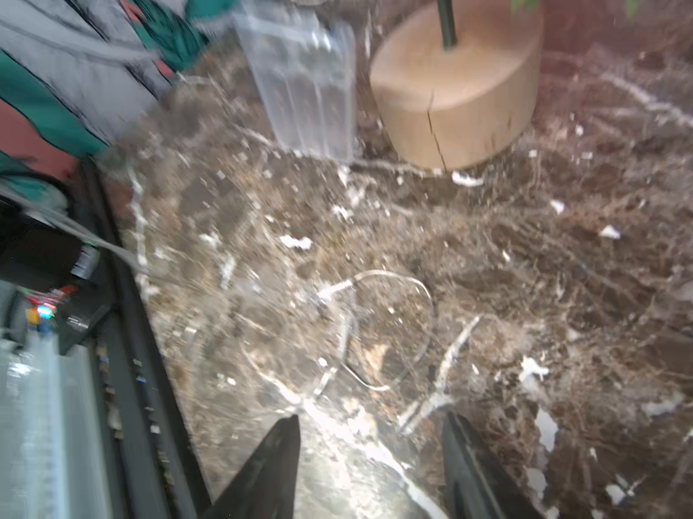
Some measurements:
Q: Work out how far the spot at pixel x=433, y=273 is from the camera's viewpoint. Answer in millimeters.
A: Around 176 millimeters.
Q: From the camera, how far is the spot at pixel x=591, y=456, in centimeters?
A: The spot at pixel x=591, y=456 sits about 11.2 centimeters away.
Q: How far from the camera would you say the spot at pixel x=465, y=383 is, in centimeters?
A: Approximately 14.3 centimeters.
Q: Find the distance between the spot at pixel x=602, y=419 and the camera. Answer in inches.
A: Approximately 4.5 inches.
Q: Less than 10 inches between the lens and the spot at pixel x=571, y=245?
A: yep
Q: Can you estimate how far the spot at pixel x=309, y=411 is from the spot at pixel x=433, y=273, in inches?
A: About 4.2 inches, straight-line.
